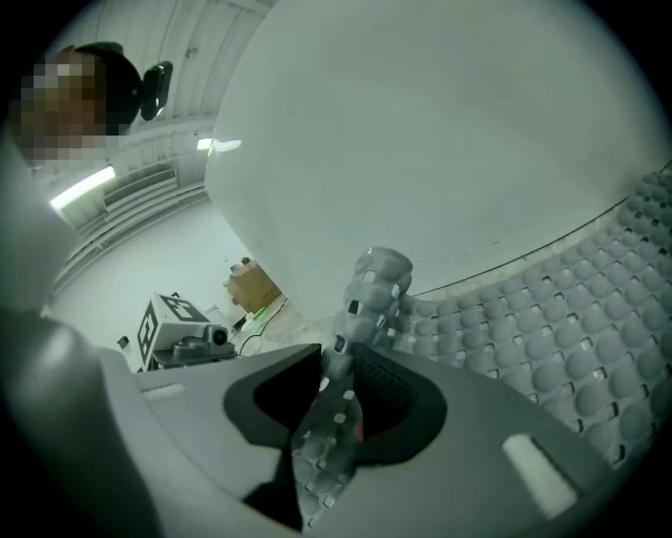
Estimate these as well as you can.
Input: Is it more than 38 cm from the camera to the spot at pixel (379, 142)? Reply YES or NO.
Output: NO
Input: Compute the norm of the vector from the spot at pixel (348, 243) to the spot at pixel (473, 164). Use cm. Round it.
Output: 21 cm
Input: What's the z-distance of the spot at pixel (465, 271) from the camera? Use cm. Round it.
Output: 19 cm
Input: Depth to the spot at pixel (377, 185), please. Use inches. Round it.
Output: 8 in
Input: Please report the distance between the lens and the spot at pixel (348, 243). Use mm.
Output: 269 mm
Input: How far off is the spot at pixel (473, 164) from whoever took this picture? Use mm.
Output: 128 mm
